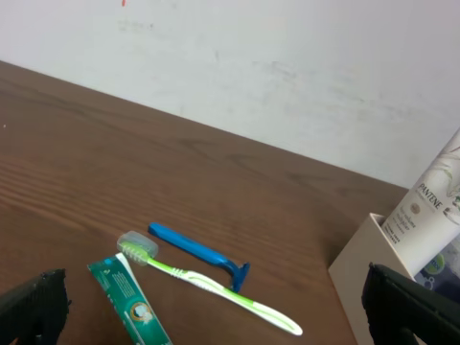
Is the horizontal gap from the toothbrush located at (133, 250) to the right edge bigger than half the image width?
yes
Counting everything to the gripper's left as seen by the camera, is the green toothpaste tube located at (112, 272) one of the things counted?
yes
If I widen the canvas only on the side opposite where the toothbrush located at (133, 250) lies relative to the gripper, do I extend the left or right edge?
right
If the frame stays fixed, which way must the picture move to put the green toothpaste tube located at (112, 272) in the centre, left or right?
right
